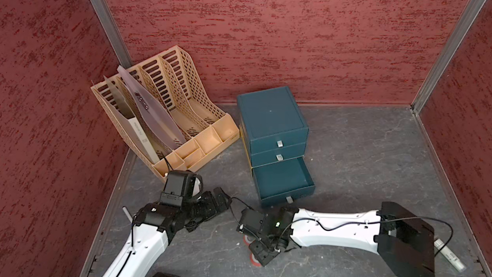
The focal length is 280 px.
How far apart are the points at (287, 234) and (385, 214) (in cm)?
19.4
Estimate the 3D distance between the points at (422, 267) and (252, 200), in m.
0.595
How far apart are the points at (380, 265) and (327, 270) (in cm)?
15.8
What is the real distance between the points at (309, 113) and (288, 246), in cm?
71.2
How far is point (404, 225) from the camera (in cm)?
51.7
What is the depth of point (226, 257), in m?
0.843
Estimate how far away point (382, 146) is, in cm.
110.4
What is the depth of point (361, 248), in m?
0.508
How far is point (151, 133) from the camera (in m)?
0.856
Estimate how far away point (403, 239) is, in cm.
50.5
